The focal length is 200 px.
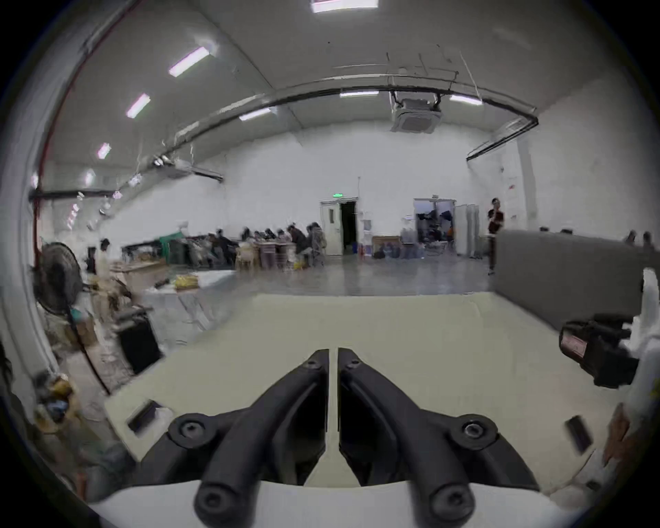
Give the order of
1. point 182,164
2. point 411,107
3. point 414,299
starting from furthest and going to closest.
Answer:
point 182,164 → point 411,107 → point 414,299

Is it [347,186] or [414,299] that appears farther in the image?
[347,186]

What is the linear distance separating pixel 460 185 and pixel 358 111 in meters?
4.626

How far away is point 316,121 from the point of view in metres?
6.172

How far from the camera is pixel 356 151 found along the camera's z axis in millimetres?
6460

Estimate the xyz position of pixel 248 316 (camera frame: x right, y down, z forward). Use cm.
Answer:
(-53.8, 33.7, 118.1)

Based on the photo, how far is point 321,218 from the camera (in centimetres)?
724.7

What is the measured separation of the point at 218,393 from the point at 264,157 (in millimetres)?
8513

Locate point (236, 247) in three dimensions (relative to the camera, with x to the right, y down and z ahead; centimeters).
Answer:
(-281.1, -51.9, 544.1)

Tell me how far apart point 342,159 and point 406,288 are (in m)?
5.565

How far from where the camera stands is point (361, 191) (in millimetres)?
6732

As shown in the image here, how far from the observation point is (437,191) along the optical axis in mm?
6200

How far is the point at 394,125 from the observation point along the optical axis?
3.371m

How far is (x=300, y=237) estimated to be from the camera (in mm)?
4991

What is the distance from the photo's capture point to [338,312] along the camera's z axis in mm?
1205

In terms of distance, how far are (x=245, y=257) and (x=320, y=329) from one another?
483.8 cm

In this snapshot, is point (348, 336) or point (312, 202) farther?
point (312, 202)

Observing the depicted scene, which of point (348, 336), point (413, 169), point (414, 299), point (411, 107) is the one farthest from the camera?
point (413, 169)

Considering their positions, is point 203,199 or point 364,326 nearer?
point 364,326

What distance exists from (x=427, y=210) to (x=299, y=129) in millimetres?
5665

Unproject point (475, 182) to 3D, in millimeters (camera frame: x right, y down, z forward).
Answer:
(5607, -3178, 5767)

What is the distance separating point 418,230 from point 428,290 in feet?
14.050

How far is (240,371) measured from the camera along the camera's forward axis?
2.132 feet
